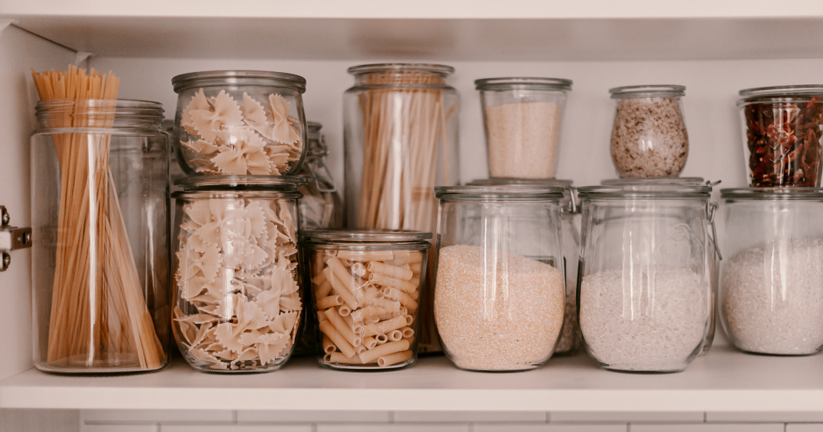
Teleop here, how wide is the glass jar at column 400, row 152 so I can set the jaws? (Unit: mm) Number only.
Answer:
104
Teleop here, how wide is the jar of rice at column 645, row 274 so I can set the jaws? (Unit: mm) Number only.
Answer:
112
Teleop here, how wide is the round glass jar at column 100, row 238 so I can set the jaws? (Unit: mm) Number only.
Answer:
112
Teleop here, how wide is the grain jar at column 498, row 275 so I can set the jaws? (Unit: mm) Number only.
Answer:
107
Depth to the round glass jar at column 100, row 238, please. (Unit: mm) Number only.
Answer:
731
